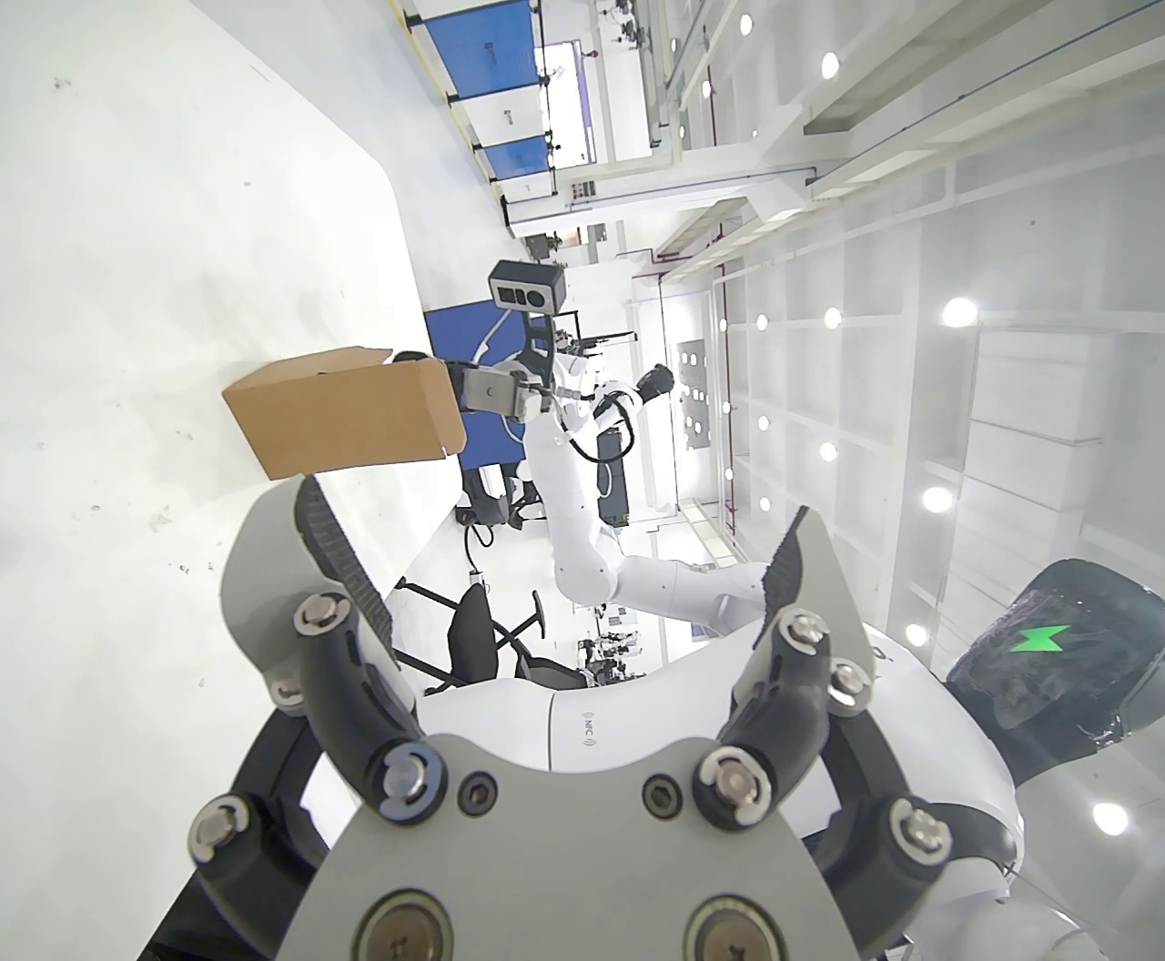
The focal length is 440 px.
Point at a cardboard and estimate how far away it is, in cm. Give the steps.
Pixel: (333, 409)
Opposite edges: (238, 422), (453, 395)
Span in pixels = sqrt((453 - 238)^2 + (422 - 395)^2) = 217 px
Physical span: about 17.2 cm
Distance from the camera = focal length * physical span / span in pixels = 440 * 17.2 / 217 = 34.9 cm
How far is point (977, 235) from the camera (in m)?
3.585
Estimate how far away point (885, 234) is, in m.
4.359
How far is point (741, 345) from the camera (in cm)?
700.8
